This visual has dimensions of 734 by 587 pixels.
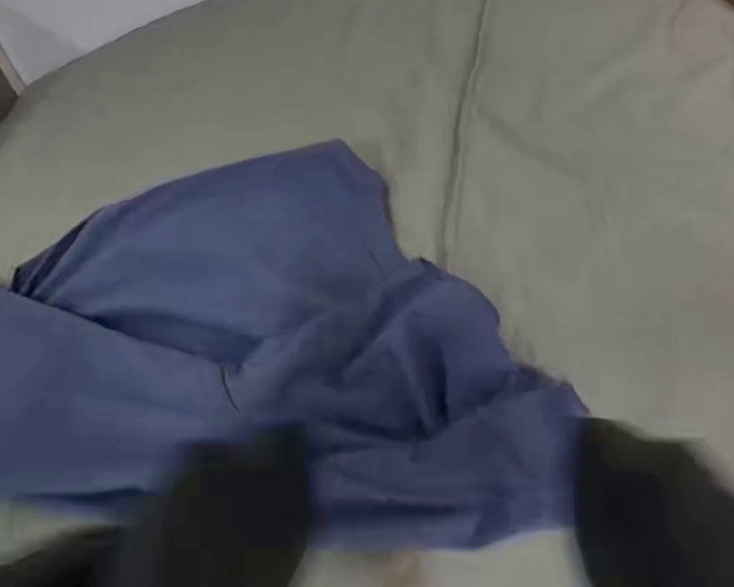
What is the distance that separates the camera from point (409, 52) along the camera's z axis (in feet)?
1.535

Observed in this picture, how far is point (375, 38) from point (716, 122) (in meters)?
0.392

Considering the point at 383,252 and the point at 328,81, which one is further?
the point at 328,81

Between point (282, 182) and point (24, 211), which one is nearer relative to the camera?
point (282, 182)

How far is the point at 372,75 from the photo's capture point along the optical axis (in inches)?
18.03

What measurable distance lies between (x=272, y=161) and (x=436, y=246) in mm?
165

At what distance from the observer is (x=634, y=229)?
0.891 ft

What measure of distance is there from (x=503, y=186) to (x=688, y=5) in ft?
1.345

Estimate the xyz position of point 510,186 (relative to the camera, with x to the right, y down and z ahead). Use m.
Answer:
(0.102, -0.076, 0.321)

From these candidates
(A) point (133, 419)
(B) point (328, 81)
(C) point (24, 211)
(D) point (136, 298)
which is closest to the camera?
(A) point (133, 419)

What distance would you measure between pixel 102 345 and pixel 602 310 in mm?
339

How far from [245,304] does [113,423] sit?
0.121 meters

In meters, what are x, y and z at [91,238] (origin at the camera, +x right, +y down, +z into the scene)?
(-0.253, -0.042, 0.388)

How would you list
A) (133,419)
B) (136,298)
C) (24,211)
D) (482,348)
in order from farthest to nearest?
(24,211) > (136,298) > (133,419) > (482,348)

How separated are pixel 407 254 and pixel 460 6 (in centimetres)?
40.5

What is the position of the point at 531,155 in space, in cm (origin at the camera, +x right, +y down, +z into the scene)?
(12.4, -10.4, 33.3)

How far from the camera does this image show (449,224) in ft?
1.036

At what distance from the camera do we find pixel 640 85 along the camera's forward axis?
13.73 inches

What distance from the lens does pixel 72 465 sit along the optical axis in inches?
10.71

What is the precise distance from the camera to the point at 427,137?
37.4 centimetres

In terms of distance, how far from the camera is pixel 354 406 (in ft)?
0.804

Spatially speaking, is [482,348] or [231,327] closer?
[482,348]

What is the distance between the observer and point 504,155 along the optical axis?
0.341m
